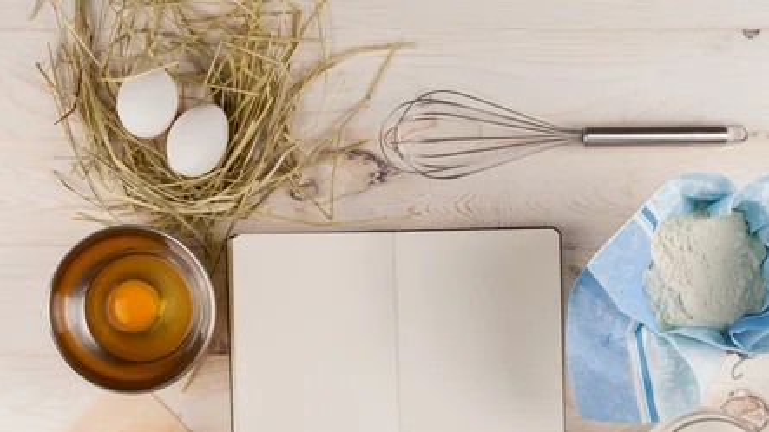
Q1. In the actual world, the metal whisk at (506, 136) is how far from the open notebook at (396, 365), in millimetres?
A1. Approx. 204 millimetres

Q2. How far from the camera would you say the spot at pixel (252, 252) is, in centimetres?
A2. Approx. 108.4 centimetres

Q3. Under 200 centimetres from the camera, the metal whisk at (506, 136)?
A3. Yes

